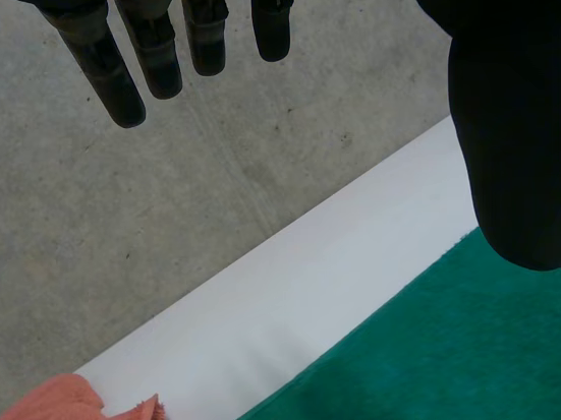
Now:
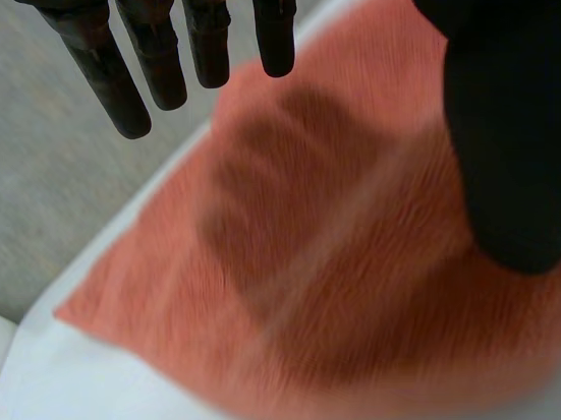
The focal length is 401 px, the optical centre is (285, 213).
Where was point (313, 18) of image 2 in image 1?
[286, 231]
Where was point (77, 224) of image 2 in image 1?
[23, 382]
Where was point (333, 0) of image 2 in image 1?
[304, 222]
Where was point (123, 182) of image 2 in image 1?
[82, 346]
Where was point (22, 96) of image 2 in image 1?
[17, 258]
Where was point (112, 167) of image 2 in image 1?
[76, 331]
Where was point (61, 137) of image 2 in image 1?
[38, 298]
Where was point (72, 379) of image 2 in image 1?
out of view
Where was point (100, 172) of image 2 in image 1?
[63, 334]
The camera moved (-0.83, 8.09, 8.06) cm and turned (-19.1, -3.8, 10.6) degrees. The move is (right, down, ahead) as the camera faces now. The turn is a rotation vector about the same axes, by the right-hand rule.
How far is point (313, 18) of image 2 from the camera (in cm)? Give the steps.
Match in image 1: (286, 231)
Lens distortion: small
Corrected for the turn = (286, 231) rotated by (19.1, 3.8, -10.6) degrees = (304, 92)
Disparity in y = 92 - 18 = 74 px
Pixels from centre = 92 - 213 = -121 px
Depth = (focal length * move down - pixels from centre * move ahead) / disparity = (401 * 8.09 - (-121) * 8.06) / 74 = (3244.09 - (-975.26)) / 74 = 4219.35 / 74 = 57.0 cm
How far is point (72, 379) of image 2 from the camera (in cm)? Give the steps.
Match in image 1: out of view, so can't triangulate
Depth ~ 27.7 cm
